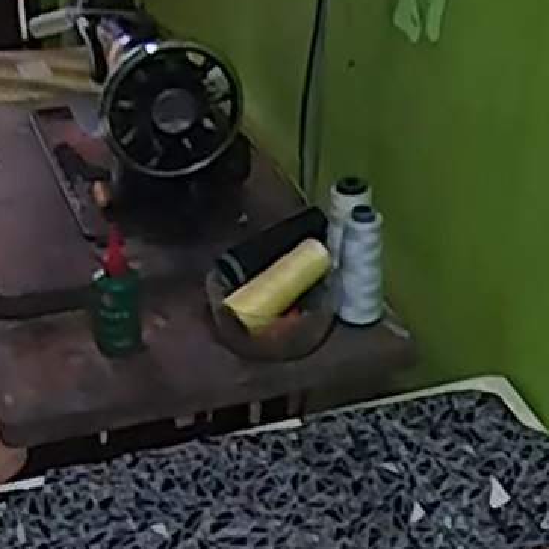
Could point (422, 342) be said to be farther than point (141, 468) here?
Yes

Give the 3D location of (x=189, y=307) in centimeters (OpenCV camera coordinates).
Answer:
(-8.3, 3.2, 108.8)

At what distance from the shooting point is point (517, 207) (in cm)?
97.3

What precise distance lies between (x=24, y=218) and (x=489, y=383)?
1.890ft

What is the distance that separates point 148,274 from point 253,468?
0.334 m

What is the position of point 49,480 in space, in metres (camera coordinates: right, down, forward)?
(-0.169, 0.154, 0.835)

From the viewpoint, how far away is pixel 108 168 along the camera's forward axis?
1276 millimetres

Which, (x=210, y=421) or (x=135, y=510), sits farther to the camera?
(x=210, y=421)

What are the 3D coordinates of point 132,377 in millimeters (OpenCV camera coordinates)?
(-128, 93, 1005)

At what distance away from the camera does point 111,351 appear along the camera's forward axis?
103.4 cm

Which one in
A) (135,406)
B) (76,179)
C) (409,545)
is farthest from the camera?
(76,179)

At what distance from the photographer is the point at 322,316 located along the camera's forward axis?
3.436 feet

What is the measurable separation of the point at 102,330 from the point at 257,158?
446 mm

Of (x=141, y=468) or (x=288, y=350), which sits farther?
(x=288, y=350)

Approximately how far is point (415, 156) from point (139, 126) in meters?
0.286

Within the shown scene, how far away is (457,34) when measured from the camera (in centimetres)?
103.5

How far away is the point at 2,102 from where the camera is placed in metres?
1.596

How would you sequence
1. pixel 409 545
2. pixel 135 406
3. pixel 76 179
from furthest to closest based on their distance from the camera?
pixel 76 179 → pixel 135 406 → pixel 409 545

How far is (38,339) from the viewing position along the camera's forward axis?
1.079 meters

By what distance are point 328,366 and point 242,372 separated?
0.294 feet

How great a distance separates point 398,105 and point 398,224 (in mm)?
129

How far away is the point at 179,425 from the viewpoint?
39.02 inches

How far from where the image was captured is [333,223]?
106.8cm
